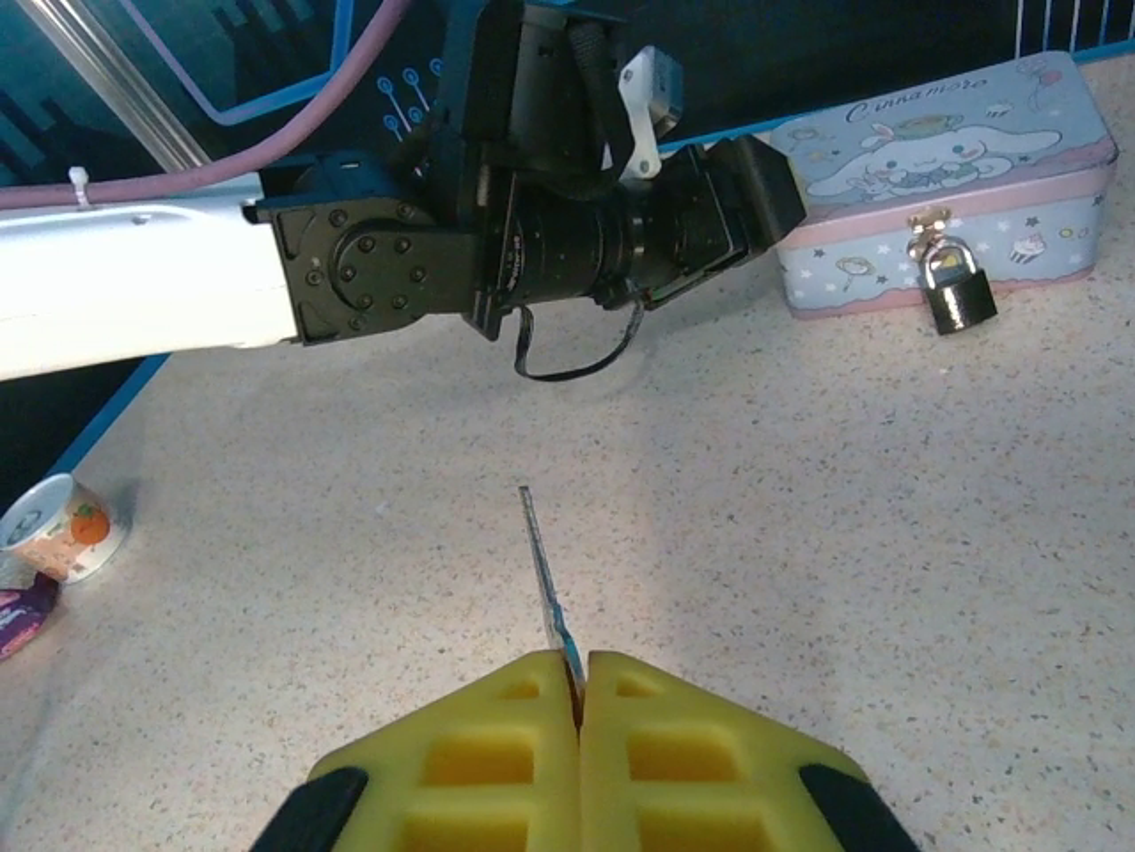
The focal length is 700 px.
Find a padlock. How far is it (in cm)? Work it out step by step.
Pixel: (960, 297)
Edge pixels: (940, 237), (969, 326)
Span in pixels = √((969 - 940)² + (326 - 237)²) = 94 px
Actual span ≈ 5.4 cm
Distance from the camera = focal length × actual span / span in pixels = 700 × 5.4 / 94 = 40.2 cm
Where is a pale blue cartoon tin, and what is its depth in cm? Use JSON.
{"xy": [1006, 146], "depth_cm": 37.5}
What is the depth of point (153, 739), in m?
0.44
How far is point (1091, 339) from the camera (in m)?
0.37
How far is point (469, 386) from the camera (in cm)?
55.3
